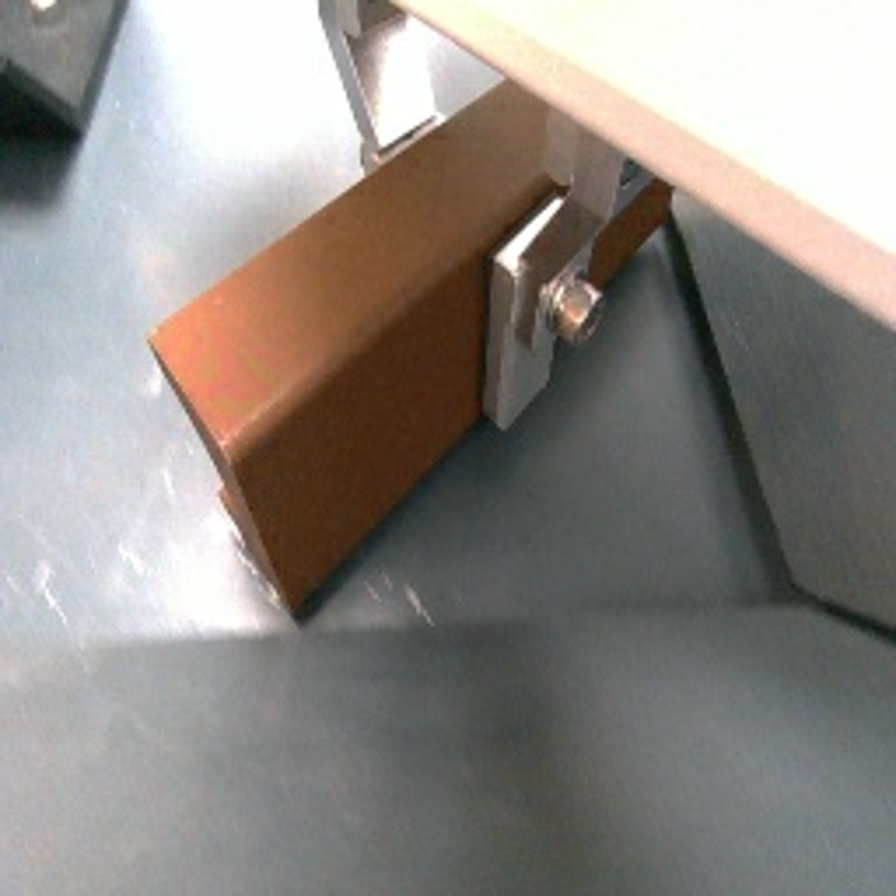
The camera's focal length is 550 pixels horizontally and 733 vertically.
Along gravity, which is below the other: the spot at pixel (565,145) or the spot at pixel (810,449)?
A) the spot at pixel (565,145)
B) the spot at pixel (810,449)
B
